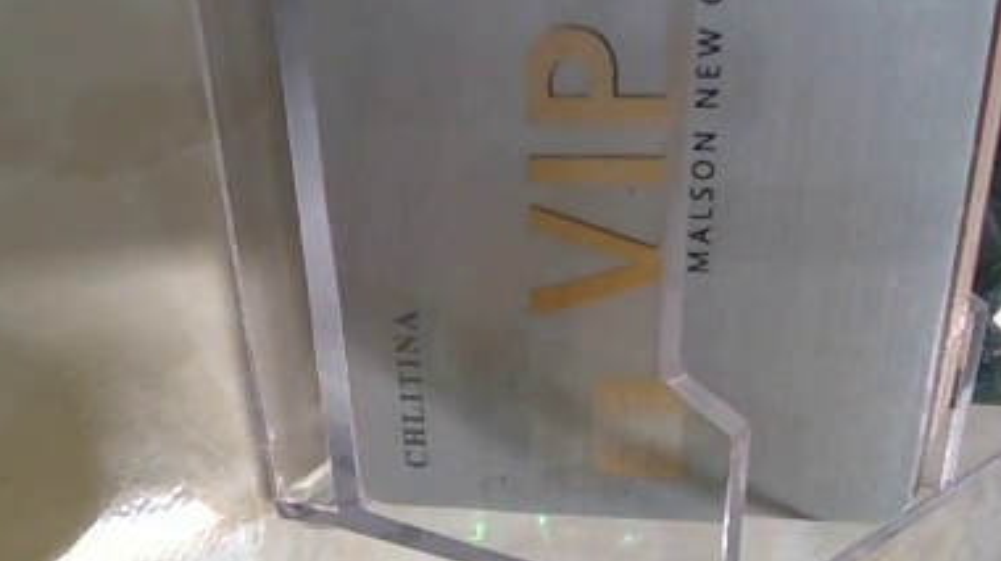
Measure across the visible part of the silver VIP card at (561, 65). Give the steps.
Real size ~ 5.9 cm
Edge pixels: (283, 65), (994, 65)
Size in the image = 994 - 283 = 711 px
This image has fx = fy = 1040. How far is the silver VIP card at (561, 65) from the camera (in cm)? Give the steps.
Distance = focal length * real size / size in the image = 1040 * 5.9 / 711 = 8.6 cm
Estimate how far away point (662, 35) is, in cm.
8.5
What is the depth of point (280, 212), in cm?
10.2
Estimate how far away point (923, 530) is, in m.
0.287
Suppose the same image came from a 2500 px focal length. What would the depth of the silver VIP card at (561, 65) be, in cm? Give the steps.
Distance = focal length * real size / size in the image = 2500 * 5.9 / 711 = 20.7 cm
